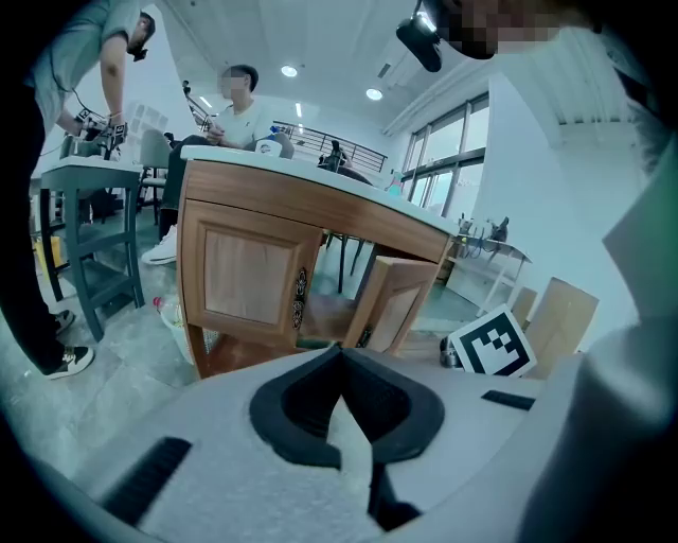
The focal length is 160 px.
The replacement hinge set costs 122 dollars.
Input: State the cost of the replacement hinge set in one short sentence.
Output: The replacement hinge set costs 122 dollars.
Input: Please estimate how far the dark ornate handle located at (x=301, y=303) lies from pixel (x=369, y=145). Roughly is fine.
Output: About 684 centimetres, straight-line.
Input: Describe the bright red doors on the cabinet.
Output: The cabinet doors are brown wood, not red.
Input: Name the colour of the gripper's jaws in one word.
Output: Black
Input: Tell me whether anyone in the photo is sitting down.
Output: Yes, someone is seated.
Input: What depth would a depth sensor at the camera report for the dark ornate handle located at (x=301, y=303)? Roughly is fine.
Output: Looks like 31 centimetres.
